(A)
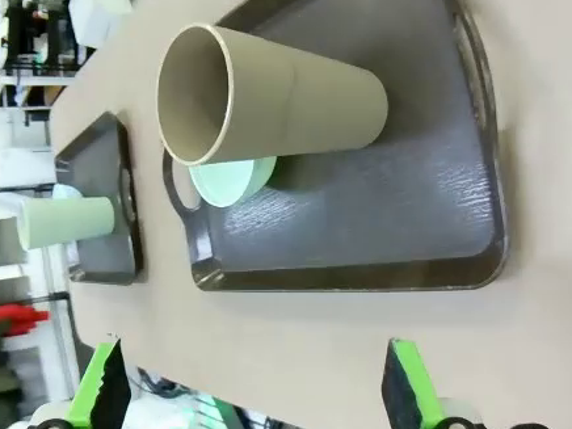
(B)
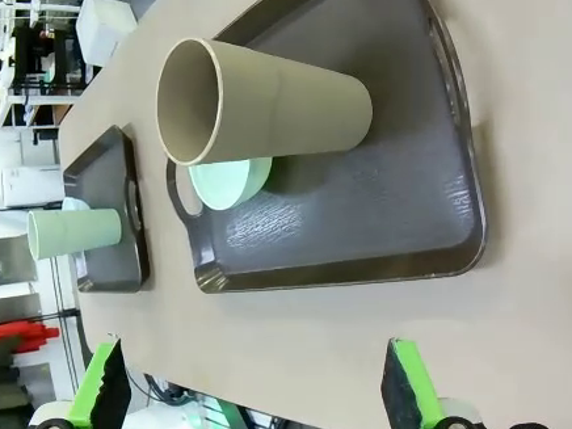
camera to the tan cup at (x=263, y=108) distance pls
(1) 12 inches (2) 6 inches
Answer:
1
